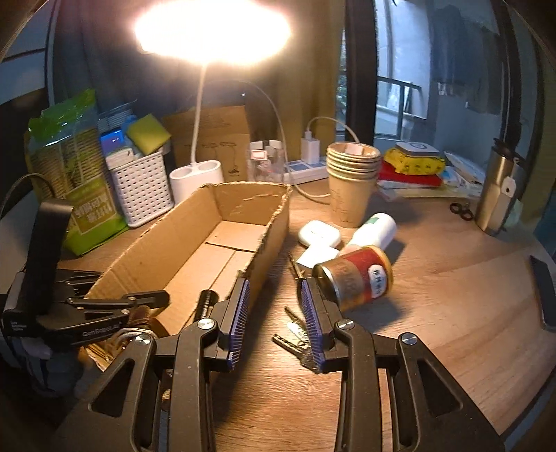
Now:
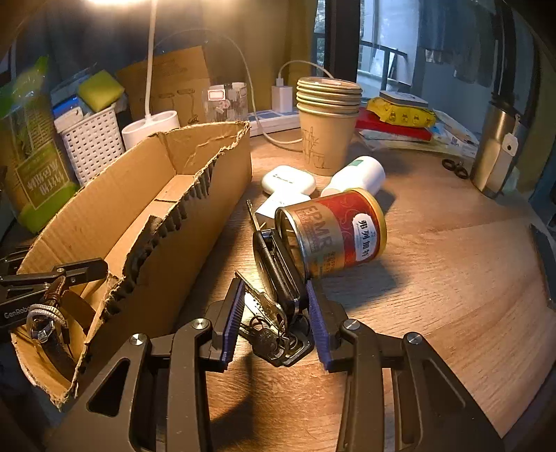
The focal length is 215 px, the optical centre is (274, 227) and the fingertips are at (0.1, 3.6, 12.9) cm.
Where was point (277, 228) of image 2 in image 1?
[313, 275]
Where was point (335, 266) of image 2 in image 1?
[358, 303]
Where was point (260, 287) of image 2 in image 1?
[302, 318]
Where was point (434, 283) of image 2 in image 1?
[431, 315]
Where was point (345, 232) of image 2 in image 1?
[364, 279]
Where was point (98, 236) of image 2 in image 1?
[158, 271]
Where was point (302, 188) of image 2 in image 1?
[331, 241]
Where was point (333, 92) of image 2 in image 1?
[357, 162]
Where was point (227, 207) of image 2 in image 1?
[272, 256]
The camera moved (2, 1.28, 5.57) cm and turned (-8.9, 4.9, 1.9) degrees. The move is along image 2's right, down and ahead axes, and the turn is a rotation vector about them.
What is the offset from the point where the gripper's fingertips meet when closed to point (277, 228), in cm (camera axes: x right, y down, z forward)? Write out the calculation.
In image 1: (313, 275)
Lens distortion: too large to triangulate
Depth by eye ~ 13.9 cm
Right of the camera = (x - centre x) * depth / focal length = (277 - 274) * 13.9 / 215 = 0.2 cm
Down from the camera = (y - centre y) * depth / focal length = (228 - 227) * 13.9 / 215 = 0.1 cm
Offset = (right, down, depth) - fingertips = (0.2, 0.1, 13.9) - (0.1, 3.6, 12.9) = (0.1, -3.5, 1.0) cm
Would the fingertips close on that exact spot? no
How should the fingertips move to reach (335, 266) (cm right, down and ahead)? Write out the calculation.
In image 1: (358, 303)
Lens distortion: too large to triangulate
Depth by eye ~ 12.2 cm
Right of the camera ~ 3.6 cm
Down from the camera ~ 2.3 cm
Offset = (right, down, depth) - fingertips = (3.6, 2.3, 12.2) - (0.1, 3.6, 12.9) = (3.5, -1.3, -0.7) cm
Would the fingertips close on that exact spot? maybe
